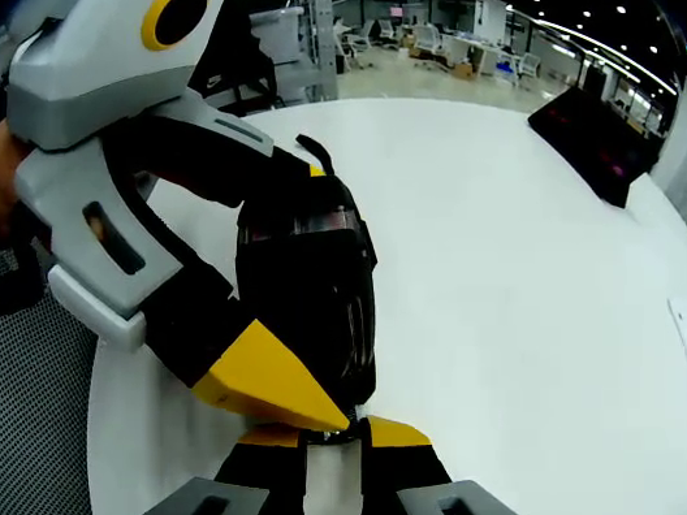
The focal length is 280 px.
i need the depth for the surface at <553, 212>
around 22.2cm
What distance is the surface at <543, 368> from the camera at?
around 12.9cm
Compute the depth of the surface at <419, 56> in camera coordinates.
around 327.1cm
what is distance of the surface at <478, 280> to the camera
around 17.2cm
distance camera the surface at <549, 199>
around 23.6cm
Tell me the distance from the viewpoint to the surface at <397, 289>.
around 16.9cm
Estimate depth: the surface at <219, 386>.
around 5.8cm
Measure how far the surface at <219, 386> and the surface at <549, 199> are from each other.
around 32.8cm
